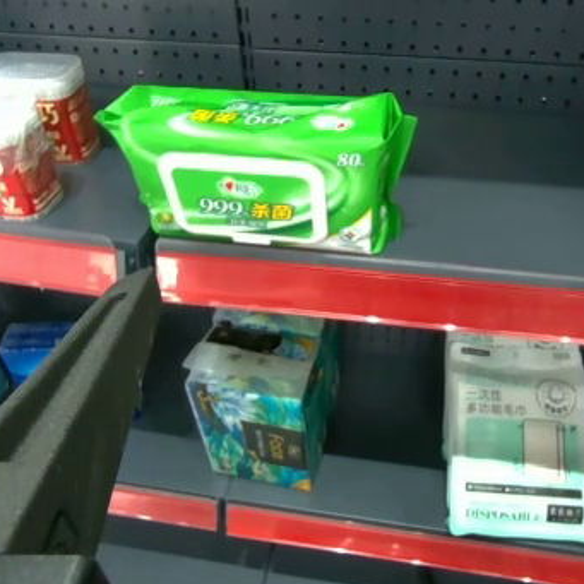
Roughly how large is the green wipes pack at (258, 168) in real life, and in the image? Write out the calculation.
Actual size ≈ 18.0 cm
Edges: (130, 164), (397, 174)
Size in the image = √((397 - 130)² + (174 - 164)²) = 267 px
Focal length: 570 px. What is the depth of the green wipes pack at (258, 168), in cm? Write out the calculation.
Depth = focal length · actual size / size in the image = 570 · 18.0 / 267 = 38.4 cm
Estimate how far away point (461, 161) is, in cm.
52.7
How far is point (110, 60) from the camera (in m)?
0.620
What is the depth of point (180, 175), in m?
0.373
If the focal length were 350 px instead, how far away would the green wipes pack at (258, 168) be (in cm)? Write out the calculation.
Depth = focal length · actual size / size in the image = 350 · 18.0 / 267 = 23.6 cm
